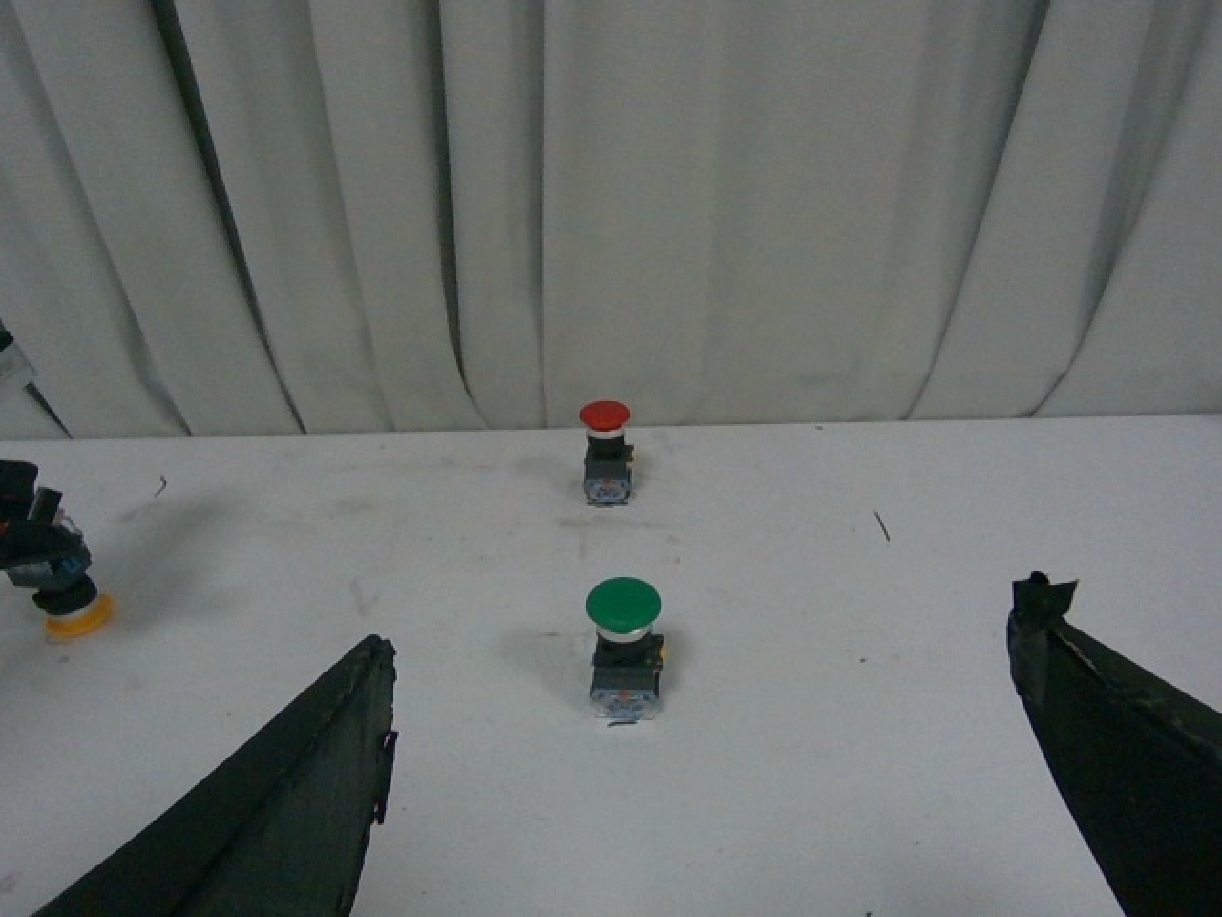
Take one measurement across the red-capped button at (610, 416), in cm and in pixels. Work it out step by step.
Real size ≈ 3.6 cm
Edges: (581, 416), (629, 416)
Size in the image = 629 - 581 = 48 px
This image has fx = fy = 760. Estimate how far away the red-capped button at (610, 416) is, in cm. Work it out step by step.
Distance = focal length × real size / size in the image = 760 × 3.6 / 48 = 57.0 cm
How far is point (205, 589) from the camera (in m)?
0.524
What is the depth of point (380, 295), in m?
0.609
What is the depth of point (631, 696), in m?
0.396
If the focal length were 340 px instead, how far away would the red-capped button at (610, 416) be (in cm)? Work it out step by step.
Distance = focal length × real size / size in the image = 340 × 3.6 / 48 = 25.5 cm
